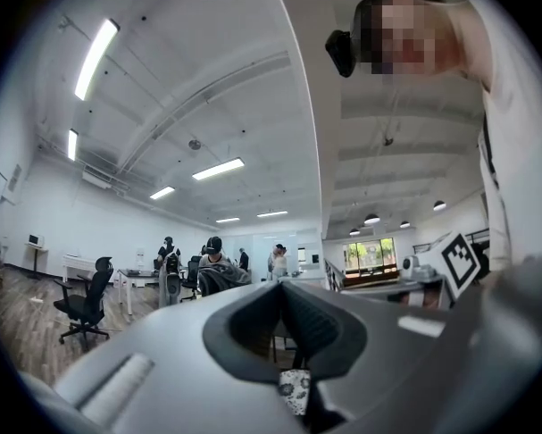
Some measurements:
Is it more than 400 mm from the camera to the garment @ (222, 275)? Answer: Yes.
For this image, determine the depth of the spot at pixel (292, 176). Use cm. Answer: 429.1
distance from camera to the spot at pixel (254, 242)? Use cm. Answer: 630.9
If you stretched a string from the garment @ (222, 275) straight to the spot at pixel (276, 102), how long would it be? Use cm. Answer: 265.2
